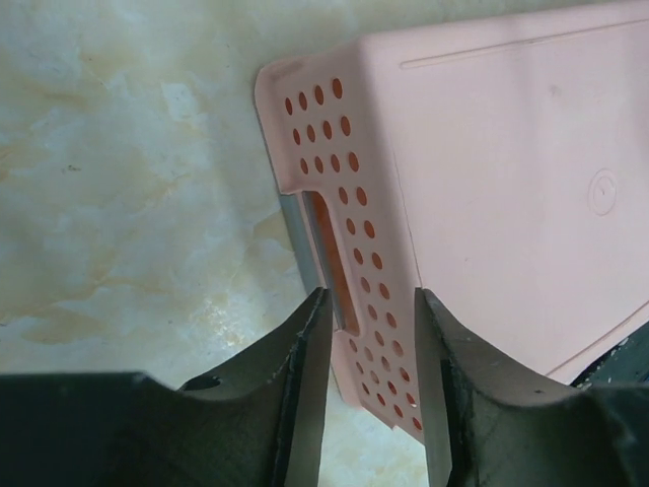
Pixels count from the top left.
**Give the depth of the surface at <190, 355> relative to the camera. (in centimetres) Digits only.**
22.7

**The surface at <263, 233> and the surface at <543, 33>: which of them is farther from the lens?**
surface at <263, 233>

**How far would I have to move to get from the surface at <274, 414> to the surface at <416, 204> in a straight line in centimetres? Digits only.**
11.7

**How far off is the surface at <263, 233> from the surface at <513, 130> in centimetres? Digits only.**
13.3

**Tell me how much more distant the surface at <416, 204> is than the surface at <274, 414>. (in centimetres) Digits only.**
10.1

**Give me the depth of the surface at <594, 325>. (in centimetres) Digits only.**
22.7

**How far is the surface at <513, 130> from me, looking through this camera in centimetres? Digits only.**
18.5

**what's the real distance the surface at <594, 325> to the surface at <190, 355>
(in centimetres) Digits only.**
21.6

